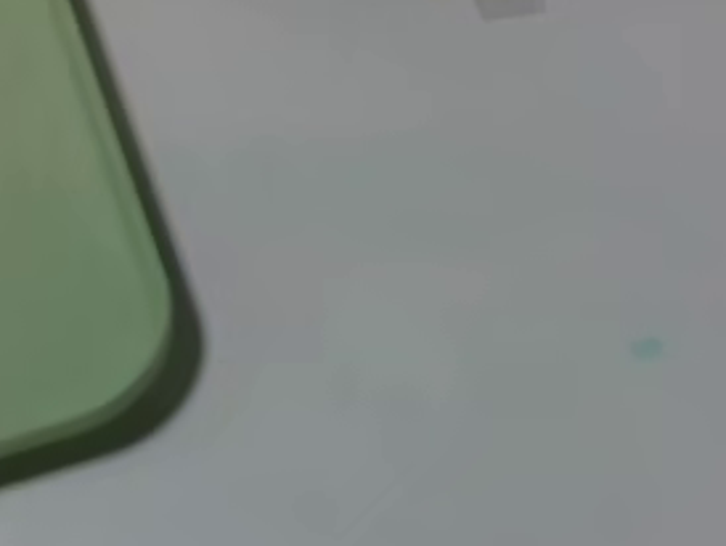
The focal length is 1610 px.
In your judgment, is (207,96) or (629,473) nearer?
(629,473)

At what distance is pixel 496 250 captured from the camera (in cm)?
43.3

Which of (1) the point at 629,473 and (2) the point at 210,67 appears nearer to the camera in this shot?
(1) the point at 629,473

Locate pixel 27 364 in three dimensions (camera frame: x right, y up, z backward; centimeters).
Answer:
(-8.5, -2.3, -40.7)

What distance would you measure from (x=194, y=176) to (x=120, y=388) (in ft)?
0.24

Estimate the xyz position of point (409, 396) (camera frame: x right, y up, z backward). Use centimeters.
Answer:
(1.2, -3.1, -40.7)

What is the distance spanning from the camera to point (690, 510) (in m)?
0.39

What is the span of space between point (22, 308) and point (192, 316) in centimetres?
4.4

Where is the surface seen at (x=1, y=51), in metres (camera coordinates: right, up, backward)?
(-0.105, 0.064, -0.471)

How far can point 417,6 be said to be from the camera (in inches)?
19.08

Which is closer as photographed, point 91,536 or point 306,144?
point 91,536

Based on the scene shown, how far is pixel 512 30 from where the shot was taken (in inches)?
18.83

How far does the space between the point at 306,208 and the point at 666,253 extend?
0.10m

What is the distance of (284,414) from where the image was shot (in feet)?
1.33

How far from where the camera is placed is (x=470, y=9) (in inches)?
19.04

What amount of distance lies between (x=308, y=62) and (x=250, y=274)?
76mm

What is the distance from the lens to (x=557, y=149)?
0.45m

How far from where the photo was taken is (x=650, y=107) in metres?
0.46

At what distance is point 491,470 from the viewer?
394mm

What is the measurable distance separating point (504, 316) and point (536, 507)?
0.06 m
